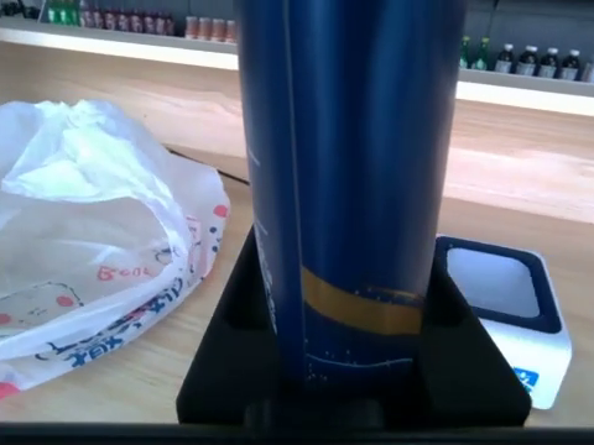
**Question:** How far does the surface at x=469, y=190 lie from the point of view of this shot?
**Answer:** around 23 in

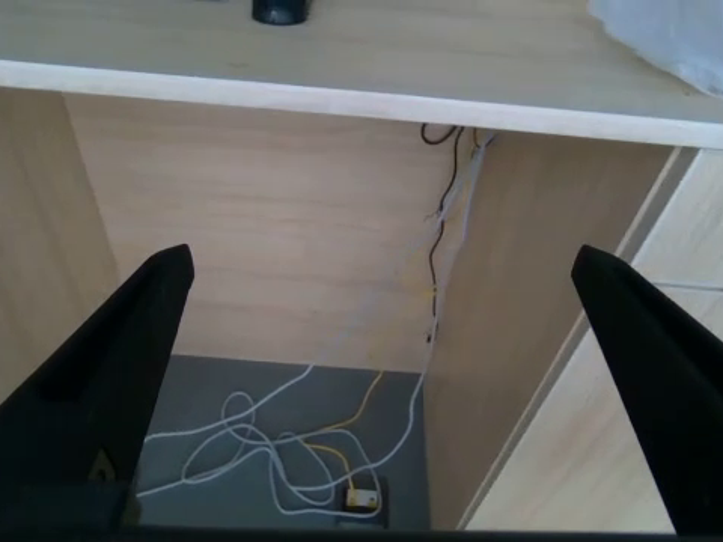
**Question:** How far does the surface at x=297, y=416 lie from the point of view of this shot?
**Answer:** around 48 in

